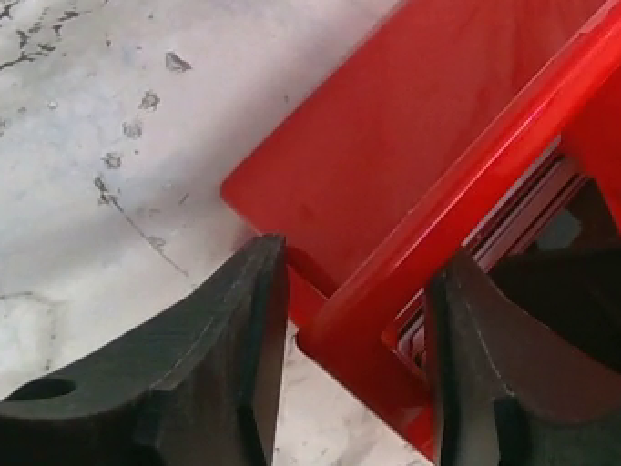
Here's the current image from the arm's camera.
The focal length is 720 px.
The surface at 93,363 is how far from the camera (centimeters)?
8.8 centimeters, roughly.

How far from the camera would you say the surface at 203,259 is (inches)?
Its depth is about 7.6 inches.

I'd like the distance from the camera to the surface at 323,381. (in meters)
Looks like 0.229 meters.

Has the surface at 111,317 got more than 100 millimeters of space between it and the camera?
Yes.

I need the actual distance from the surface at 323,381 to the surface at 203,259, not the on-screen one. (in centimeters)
I get 6.3 centimeters.

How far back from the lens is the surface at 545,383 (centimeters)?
It's roughly 7.5 centimeters from the lens.

